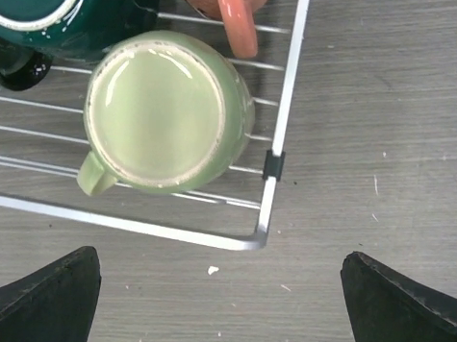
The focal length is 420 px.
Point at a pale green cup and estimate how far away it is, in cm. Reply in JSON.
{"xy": [168, 115], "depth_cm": 20.5}
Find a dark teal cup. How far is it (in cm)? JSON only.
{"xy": [66, 14], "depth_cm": 20.5}
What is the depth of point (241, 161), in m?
0.340
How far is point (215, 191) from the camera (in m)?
0.350
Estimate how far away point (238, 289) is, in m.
0.368
